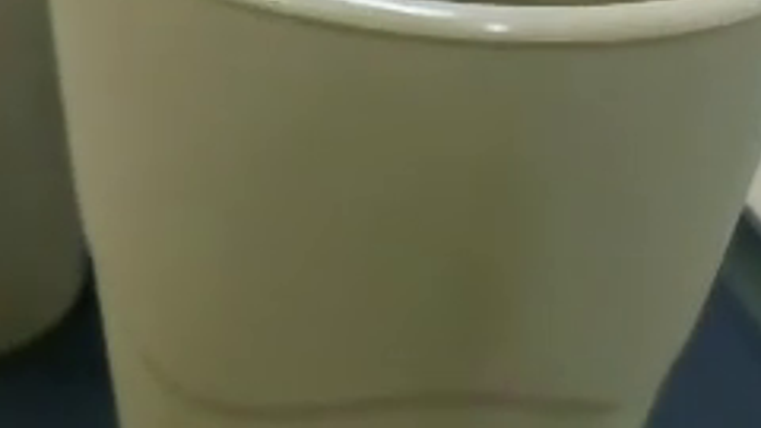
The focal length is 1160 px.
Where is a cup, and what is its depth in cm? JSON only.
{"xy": [423, 49], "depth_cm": 8.6}
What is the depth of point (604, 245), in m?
0.099
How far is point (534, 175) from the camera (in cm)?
9.2
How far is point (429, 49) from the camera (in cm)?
8.6
